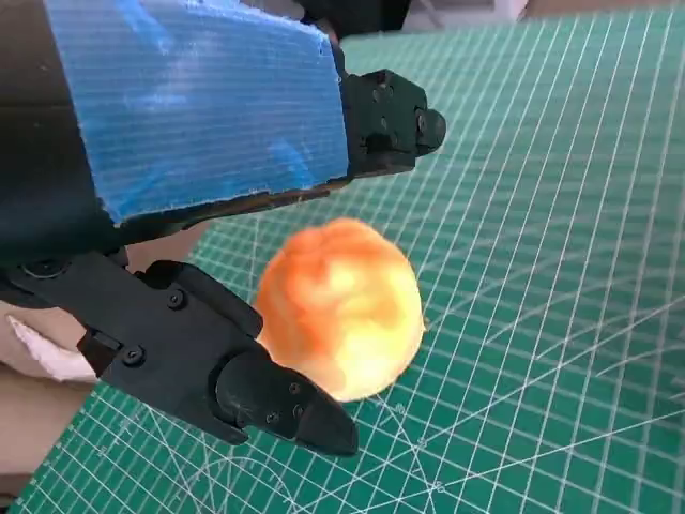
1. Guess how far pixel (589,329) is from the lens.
Looks like 0.162 meters.
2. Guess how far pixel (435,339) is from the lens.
Looks like 0.183 meters.
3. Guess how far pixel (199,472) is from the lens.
Looks like 0.188 meters.
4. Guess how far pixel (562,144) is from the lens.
Looks like 0.217 meters.
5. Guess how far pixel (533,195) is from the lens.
Looks like 0.206 meters.
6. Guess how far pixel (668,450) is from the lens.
Looks like 0.133 meters.
